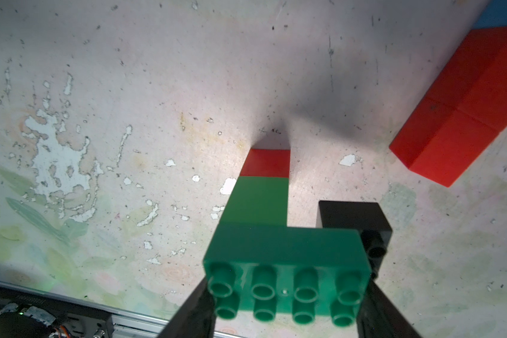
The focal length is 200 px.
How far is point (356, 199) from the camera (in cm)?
17.7
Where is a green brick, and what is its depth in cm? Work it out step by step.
Pixel: (305, 270)
Endpoints: (204, 269), (368, 279)
Span in pixels = √((368 - 204)² + (279 - 269)²) = 164 px
Real span ≈ 6.0 cm
Depth = focal length × real span / span in pixels = 200 × 6.0 / 164 = 7.3 cm
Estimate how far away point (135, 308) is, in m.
0.278
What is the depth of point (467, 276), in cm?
21.5
